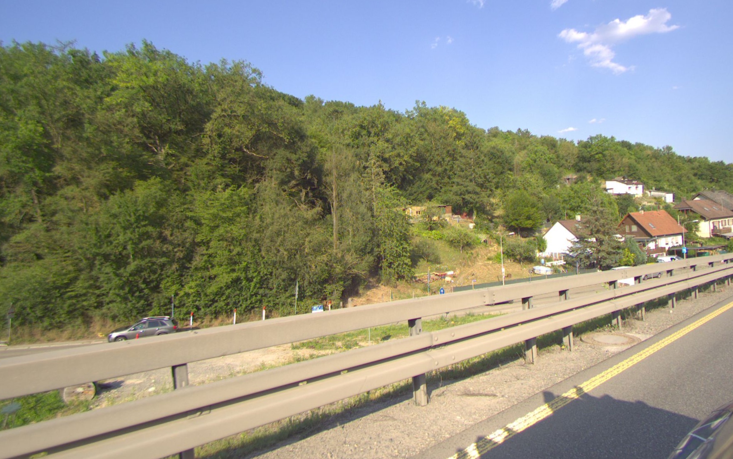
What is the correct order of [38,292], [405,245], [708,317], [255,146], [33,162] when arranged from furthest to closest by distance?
[255,146] → [405,245] → [33,162] → [38,292] → [708,317]

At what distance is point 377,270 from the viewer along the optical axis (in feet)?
173

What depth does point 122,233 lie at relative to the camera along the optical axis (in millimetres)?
33621

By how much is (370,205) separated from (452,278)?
45.8 ft

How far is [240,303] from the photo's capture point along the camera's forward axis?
37.3 metres

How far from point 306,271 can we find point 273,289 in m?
3.83

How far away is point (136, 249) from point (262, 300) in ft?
36.8

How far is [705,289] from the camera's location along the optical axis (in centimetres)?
1165

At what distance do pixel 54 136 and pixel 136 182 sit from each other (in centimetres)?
833

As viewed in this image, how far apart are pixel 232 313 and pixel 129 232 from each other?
34.9ft

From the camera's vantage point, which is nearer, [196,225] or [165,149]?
[196,225]

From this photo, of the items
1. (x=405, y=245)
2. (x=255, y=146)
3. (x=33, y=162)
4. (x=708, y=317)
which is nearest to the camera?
(x=708, y=317)

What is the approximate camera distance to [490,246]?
6988cm

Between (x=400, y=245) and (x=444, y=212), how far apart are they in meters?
21.9

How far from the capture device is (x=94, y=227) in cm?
3186

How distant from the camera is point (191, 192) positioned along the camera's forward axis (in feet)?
136

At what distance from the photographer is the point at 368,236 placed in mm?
47683

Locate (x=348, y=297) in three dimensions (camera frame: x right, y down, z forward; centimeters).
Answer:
(-193, 712, 4430)

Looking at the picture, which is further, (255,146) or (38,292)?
(255,146)

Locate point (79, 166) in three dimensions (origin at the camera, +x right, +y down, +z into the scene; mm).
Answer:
(-23994, -5068, 34635)

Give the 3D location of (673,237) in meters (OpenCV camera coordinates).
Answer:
(58.84, 1.46, 77.55)

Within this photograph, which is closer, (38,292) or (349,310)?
(38,292)

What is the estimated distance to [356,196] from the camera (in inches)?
1888
